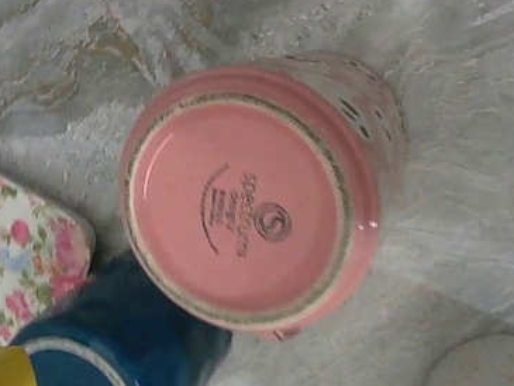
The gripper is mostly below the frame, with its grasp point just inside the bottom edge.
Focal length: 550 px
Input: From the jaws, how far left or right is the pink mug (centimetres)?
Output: Left 1.2 cm
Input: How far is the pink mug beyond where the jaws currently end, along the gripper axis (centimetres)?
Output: 7.6 cm
